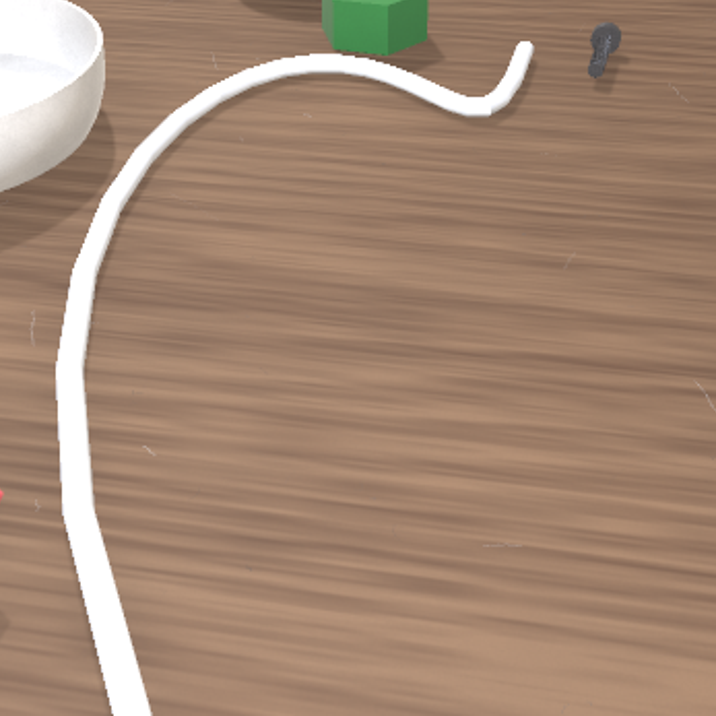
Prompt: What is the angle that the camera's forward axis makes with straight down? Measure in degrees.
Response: Approximately 52 deg.

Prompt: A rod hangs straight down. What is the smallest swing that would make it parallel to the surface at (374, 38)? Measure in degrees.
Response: Approximately 0 deg.

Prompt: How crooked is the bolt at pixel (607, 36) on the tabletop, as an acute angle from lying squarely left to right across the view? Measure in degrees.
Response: Approximately 73 deg.

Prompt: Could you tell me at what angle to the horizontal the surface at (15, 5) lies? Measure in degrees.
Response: Approximately 87 deg.

